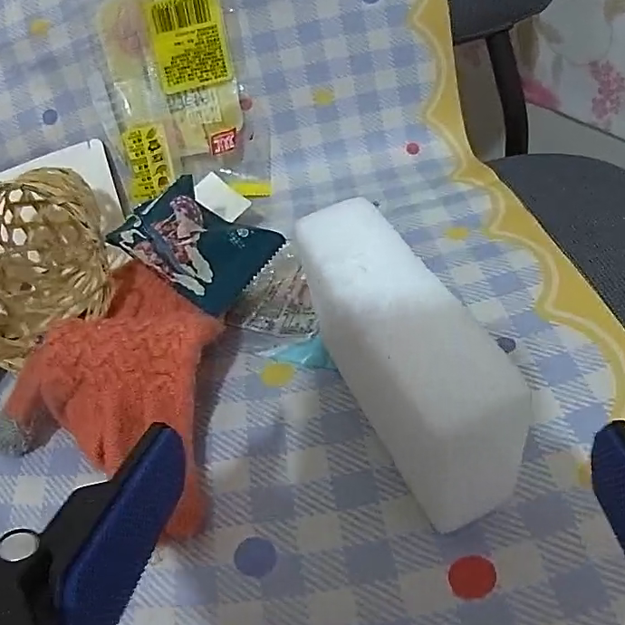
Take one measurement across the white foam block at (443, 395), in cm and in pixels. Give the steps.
True span ≈ 11.4 cm
Edge pixels: (329, 207), (506, 499)
Span in the image = sqrt((506 - 329)^2 + (499 - 207)^2) = 341 px
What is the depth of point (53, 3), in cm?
29.4
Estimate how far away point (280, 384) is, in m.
0.236
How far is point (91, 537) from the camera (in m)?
0.070
